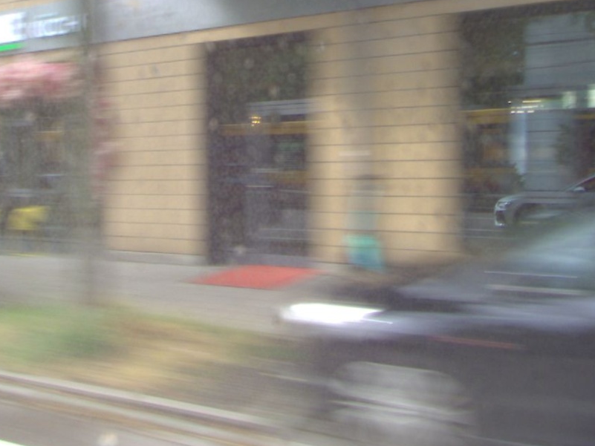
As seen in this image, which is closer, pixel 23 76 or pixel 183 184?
pixel 183 184

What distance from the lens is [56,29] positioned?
1086 centimetres

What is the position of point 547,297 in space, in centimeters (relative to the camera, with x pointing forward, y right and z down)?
(342, 110, 31)

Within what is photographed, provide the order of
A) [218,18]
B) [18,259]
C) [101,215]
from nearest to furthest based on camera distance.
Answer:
[101,215]
[218,18]
[18,259]

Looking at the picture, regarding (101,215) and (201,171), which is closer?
(101,215)

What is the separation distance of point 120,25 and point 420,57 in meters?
4.48

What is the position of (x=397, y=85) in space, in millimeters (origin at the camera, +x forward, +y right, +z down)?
(8711, 1160, -1565)

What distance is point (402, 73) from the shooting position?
8.65m

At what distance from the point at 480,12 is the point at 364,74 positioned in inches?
57.2

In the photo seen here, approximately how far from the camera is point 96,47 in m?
5.77

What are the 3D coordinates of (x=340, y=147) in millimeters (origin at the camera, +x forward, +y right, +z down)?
(9083, 517, -906)

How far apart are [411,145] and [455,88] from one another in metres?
0.84

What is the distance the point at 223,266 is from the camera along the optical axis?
10.00 m

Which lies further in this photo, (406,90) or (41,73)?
(41,73)

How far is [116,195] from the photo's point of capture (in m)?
10.6

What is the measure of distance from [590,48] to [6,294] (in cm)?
1030

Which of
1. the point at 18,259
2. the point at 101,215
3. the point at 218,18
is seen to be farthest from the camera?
the point at 18,259

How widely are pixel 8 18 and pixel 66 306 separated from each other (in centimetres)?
632

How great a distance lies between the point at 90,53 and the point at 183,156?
4.33 meters

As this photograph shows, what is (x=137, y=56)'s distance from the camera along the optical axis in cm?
1028

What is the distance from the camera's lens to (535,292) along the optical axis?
347 cm

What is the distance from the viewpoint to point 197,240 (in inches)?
396

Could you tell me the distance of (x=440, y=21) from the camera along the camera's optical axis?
8.42 m
